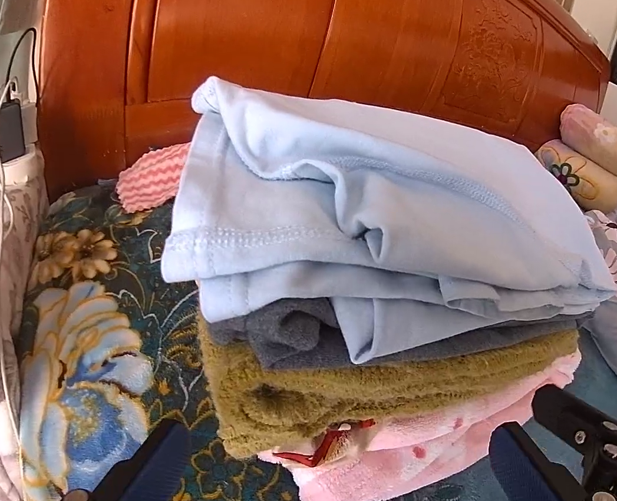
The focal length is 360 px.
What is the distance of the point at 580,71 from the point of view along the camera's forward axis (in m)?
0.870

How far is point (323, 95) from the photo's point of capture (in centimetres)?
58.1

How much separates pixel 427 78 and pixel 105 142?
1.928 ft

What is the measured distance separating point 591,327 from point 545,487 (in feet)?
1.484

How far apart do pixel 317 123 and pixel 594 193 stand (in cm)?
108.8

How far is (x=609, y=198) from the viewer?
78.6 cm

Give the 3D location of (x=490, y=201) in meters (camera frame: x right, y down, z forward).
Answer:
(0.081, -0.025, 0.149)

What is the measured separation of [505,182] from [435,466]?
7.16 inches

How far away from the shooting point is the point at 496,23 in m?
0.632

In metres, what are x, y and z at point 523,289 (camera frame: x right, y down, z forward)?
(0.092, 0.014, 0.136)

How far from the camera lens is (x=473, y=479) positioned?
0.195m

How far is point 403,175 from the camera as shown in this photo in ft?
0.481

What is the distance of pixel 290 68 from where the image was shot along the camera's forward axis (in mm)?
526

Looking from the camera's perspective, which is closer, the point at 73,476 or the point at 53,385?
the point at 73,476

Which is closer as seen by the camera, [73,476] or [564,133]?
[73,476]

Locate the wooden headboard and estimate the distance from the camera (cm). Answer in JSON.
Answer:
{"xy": [330, 19], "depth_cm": 49.9}

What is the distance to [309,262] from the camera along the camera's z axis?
0.365ft

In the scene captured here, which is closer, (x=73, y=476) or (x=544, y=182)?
(x=73, y=476)
